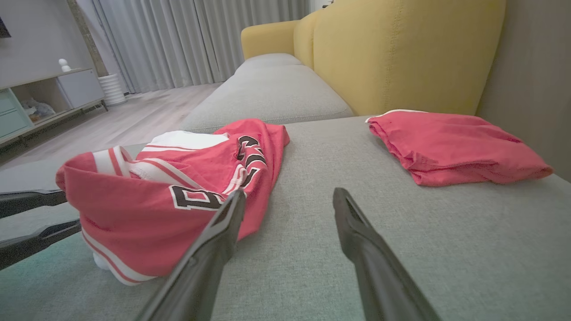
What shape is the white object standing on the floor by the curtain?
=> Roughly cylindrical, with ridged sides
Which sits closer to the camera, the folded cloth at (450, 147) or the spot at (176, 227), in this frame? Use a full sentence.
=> Of the folded cloth at (450, 147) and the spot at (176, 227), the shallower in depth is the spot at (176, 227).
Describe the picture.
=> A robot gripper's dark fingers reach over a grey sofa seat with a crumpled red and white garment on the left and a folded red one on the right, with yellow cushions, grey curtains and a low cabinet behind.
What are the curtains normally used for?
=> They are used to cover a window and block light or give privacy.
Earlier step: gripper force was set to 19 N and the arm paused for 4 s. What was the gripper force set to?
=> 19 N
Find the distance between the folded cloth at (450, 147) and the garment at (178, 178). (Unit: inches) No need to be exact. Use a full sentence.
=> The real-world distance between the folded cloth at (450, 147) and the garment at (178, 178) is approximately 12 inches.
